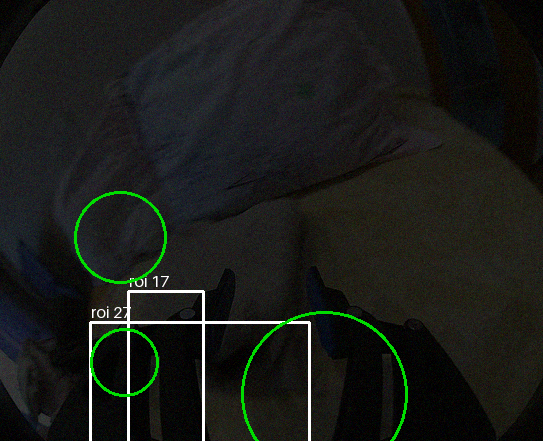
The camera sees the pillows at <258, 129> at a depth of 24 centimetres.
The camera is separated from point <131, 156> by 33 centimetres.
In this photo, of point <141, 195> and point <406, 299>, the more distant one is point <141, 195>.
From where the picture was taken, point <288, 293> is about 16 centimetres away.
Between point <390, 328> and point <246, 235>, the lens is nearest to point <390, 328>.
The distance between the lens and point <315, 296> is 10 centimetres.
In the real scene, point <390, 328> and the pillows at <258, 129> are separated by 24 centimetres, point to point.
